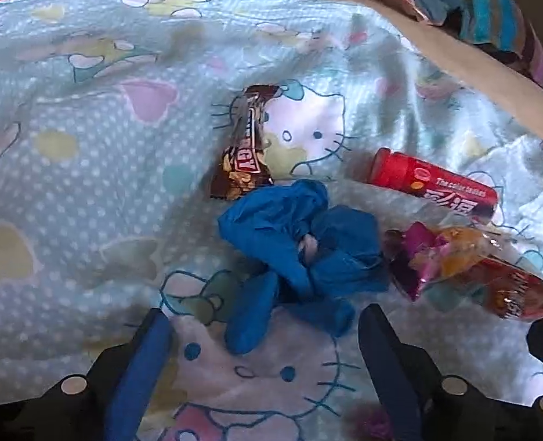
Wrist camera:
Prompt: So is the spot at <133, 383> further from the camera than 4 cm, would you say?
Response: yes

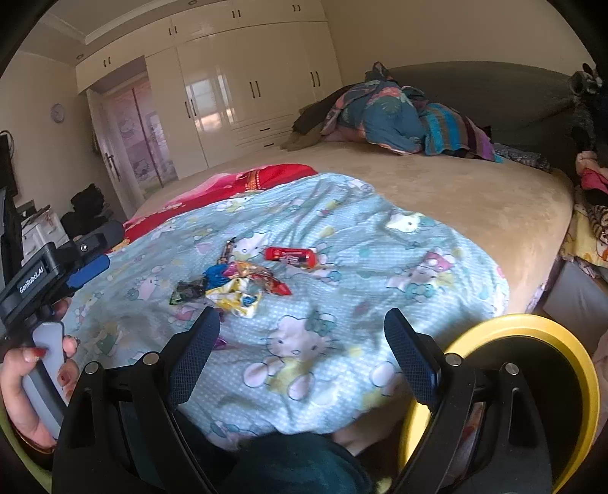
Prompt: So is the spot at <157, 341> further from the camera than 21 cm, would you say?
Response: yes

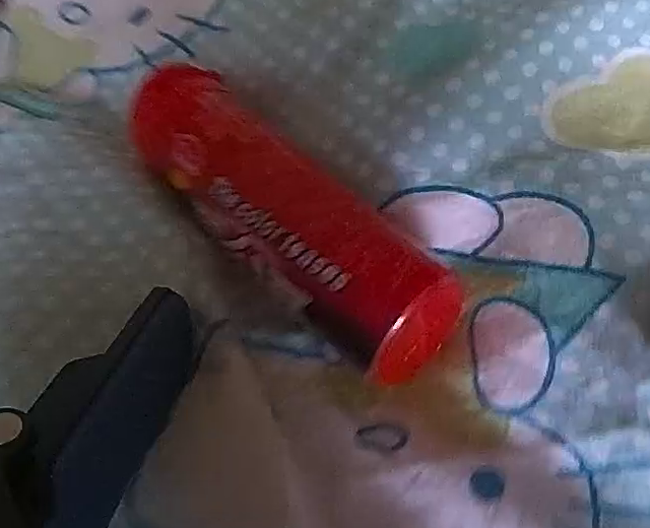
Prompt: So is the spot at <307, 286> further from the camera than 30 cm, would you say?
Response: no

